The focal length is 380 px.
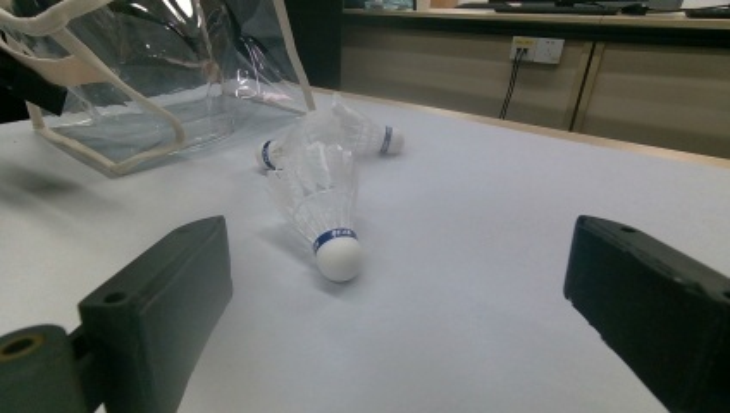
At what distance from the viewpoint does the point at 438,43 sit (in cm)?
156.0

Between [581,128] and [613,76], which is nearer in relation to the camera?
[613,76]

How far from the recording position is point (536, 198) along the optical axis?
0.958 ft

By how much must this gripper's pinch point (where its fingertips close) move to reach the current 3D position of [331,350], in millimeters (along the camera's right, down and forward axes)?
(-24, 59, 56)

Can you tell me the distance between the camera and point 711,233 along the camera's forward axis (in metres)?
0.249

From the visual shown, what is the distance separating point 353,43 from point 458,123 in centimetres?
151.7

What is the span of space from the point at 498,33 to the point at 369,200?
139.2 cm

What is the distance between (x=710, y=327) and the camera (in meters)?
0.058

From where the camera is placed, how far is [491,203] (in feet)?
0.935

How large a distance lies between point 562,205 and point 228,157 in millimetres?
298

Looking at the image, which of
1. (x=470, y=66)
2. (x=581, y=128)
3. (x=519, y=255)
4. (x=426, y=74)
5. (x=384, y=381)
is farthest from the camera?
(x=426, y=74)

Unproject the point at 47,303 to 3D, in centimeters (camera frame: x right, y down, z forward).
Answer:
(-16.6, 5.1, 19.4)

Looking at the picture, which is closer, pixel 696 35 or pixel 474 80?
pixel 696 35

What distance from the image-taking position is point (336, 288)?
204 millimetres

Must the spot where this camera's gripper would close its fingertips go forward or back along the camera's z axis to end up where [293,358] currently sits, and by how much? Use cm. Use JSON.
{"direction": "forward", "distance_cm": 5.2}

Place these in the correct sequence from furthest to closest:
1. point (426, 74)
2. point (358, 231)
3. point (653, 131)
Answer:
point (426, 74) → point (653, 131) → point (358, 231)

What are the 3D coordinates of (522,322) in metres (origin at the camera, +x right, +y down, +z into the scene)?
(0.077, 0.057, 0.182)

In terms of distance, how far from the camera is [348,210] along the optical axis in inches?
8.58

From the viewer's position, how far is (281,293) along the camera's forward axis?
0.200 m

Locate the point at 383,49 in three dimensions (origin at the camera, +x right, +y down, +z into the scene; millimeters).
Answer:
(85, -722, 1720)

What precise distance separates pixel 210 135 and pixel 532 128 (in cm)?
41.3

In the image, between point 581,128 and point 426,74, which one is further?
point 426,74

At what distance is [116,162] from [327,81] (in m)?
1.163

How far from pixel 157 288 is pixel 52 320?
18.1 cm

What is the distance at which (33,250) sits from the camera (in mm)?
235

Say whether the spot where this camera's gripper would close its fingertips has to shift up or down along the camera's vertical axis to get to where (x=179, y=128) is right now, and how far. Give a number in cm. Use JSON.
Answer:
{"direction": "up", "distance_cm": 7.9}

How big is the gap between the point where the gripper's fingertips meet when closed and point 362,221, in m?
0.153
